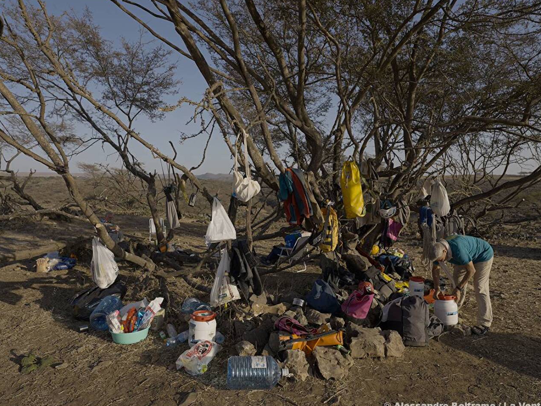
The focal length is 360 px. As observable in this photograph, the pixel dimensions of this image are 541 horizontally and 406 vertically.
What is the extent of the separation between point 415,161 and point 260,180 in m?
2.28

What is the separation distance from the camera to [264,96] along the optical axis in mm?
7608

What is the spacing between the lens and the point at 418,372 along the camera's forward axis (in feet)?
10.5

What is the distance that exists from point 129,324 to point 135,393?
998 millimetres

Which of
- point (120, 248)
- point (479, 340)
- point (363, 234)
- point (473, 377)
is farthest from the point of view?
point (363, 234)

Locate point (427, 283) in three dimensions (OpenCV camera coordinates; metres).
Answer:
(2.35, 1.21, 5.35)

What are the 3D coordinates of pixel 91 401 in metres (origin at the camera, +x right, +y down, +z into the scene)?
(-1.44, 1.60, 2.87)

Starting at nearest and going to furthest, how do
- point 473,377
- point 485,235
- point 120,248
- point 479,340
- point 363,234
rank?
point 473,377 → point 479,340 → point 120,248 → point 363,234 → point 485,235

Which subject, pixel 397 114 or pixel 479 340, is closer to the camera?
pixel 479 340

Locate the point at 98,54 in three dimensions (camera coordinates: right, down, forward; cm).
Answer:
(-428, -367, 889)

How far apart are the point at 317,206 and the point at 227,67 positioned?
203 inches

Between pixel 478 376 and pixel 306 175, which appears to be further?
pixel 306 175

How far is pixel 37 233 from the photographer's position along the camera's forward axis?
901 cm

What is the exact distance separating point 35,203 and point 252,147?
907 cm

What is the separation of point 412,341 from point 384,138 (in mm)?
4755

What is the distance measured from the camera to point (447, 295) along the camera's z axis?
3.90m

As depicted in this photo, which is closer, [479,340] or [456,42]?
[479,340]

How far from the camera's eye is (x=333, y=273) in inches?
193

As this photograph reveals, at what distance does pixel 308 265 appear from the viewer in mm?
6626

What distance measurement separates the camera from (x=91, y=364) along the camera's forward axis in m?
3.40

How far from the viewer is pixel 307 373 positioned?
123 inches

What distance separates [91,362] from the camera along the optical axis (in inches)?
135

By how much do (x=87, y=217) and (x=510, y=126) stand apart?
20.0 feet
